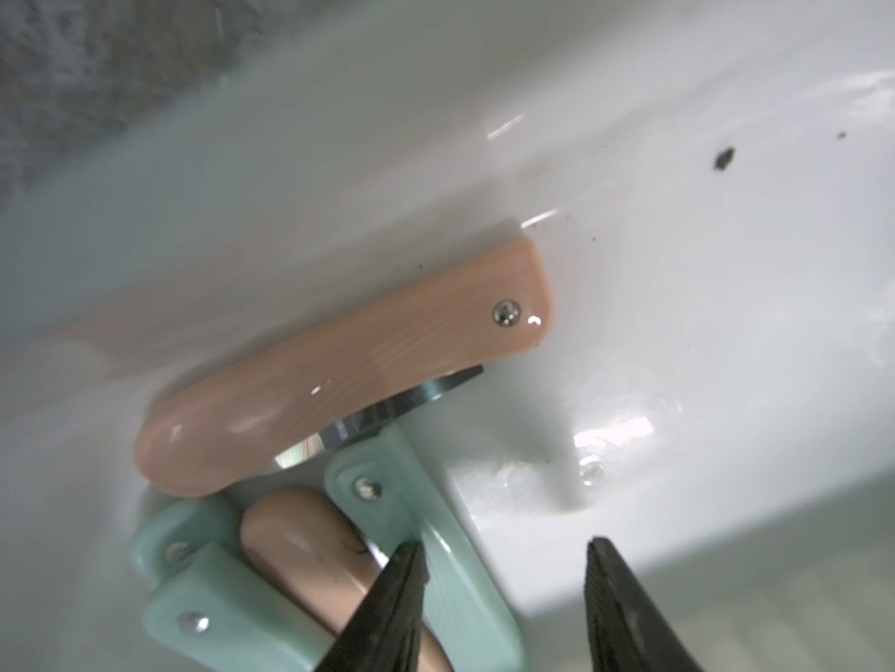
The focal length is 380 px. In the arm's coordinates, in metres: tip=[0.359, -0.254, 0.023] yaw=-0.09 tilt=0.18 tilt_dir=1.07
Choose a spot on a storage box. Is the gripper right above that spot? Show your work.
Storage box: pixel (728, 262)
Where the gripper would land: (499, 521)
Error right in the picture ≈ 0.053 m
Error up in the picture ≈ 0.067 m
Picture right, in the arm's axes = (cos(yaw), sin(yaw)) = (cos(-0.09), sin(-0.09)) = (0.996, -0.090)
Picture up, in the arm's axes = (-sin(yaw), cos(yaw)) = (0.090, 0.996)
Move = error right · picture right + error up · picture up = 0.053 · (0.996, -0.090) + 0.067 · (0.090, 0.996) = (0.059, 0.062) m
Goal = tip + move = (0.359, -0.254) + (0.059, 0.062) = (0.418, -0.192) m
Distance to move = √(0.059² + 0.062²) = 0.086 m
Lined up (within 0.02 m)? 0.086 ≥ 0.02, so no
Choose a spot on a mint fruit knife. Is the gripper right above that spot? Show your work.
Mint fruit knife: pixel (466, 594)
Where the gripper would land: (499, 521)
Error right in the picture ≈ -0.010 m
Error up in the picture ≈ -0.015 m
Picture right, in the arm's axes = (cos(yaw), sin(yaw)) = (cos(-0.09), sin(-0.09)) = (0.996, -0.090)
Picture up, in the arm's axes = (-sin(yaw), cos(yaw)) = (0.090, 0.996)
Move = error right · picture right + error up · picture up = -0.010 · (0.996, -0.090) + (-0.015) · (0.090, 0.996) = (-0.011, -0.014) m
Goal = tip + move = (0.359, -0.254) + (-0.011, -0.014) = (0.348, -0.268) m
Distance to move = √((-0.011)² + (-0.014)²) = 0.018 m
Lined up (within 0.02 m)? 0.018 < 0.02, so yes
